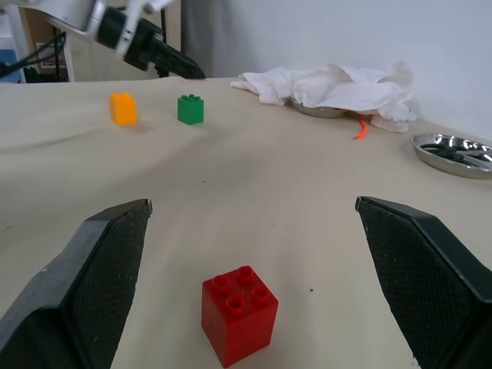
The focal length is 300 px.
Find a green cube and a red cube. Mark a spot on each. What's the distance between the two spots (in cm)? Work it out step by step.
Green cube: at (190, 105), depth ~ 49.3 cm
Red cube: at (240, 307), depth ~ 15.7 cm
Gap in the image plane ~ 20.5 cm
Depth gap = 49.3 - 15.7 = 33.6 cm
Distance = sqrt(gap in the image plane**2 + depth gap**2) = sqrt(20.5**2 + 33.6**2) = 39.4 cm
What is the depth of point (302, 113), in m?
0.65
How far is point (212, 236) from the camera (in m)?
0.26
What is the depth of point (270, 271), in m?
0.23
